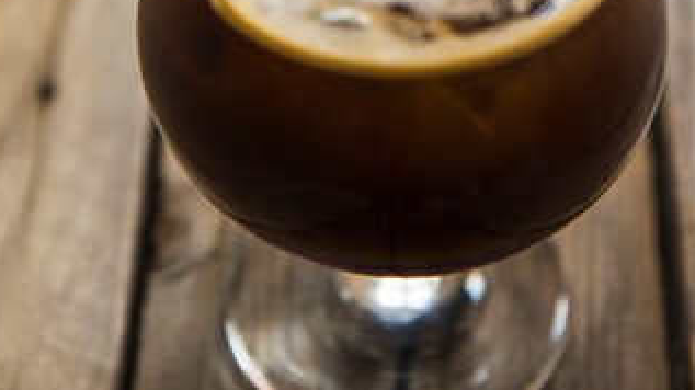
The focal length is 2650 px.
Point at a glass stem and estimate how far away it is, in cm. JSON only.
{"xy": [402, 296], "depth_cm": 51.5}
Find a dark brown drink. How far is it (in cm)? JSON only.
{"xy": [402, 66], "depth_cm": 41.5}
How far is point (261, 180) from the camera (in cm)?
43.8
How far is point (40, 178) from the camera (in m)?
0.523
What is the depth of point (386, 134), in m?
0.423
